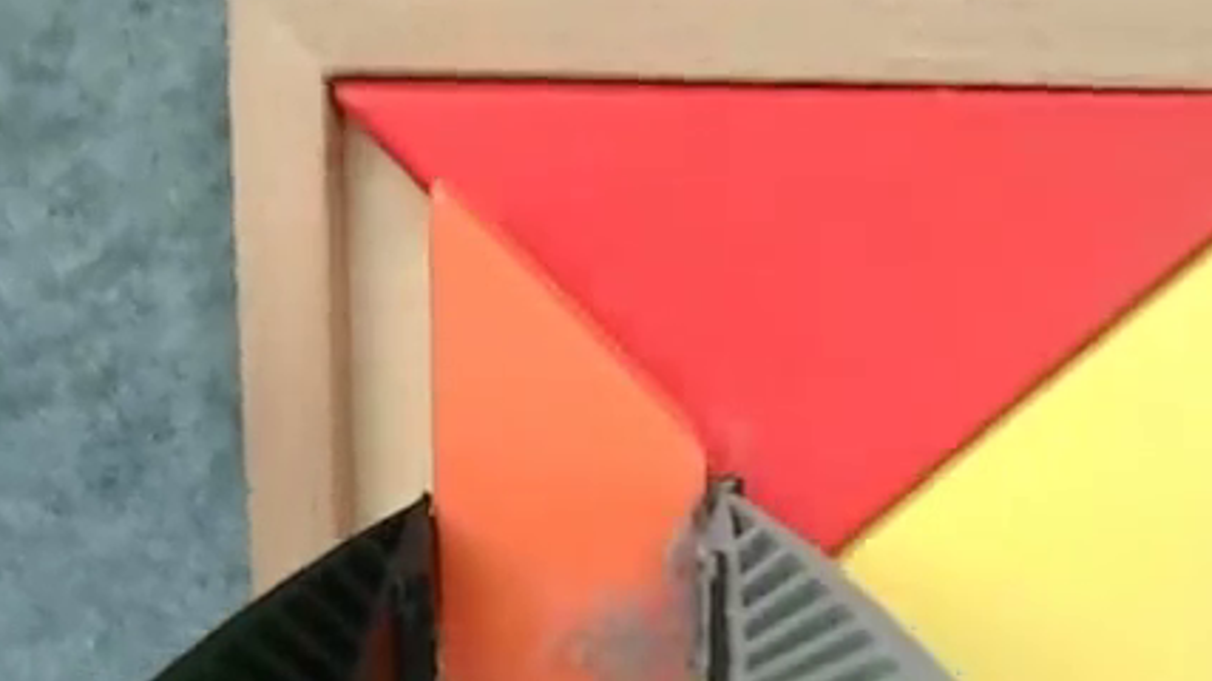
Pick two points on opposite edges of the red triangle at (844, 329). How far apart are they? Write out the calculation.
Real size ≈ 4.5 cm
Edge pixels: (841, 543), (848, 92)
Apparent size = sqrt((848 - 841)^2 + (543 - 92)^2) = 451 px
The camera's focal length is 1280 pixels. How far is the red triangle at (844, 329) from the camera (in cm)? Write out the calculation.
Depth = focal length * real size / apparent size = 1280 * 4.5 / 451 = 12.8 cm
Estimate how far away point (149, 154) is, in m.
0.140
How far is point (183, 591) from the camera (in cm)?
15.1
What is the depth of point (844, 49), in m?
0.120
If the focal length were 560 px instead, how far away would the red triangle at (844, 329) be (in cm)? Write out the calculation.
Depth = focal length * real size / apparent size = 560 * 4.5 / 451 = 5.6 cm
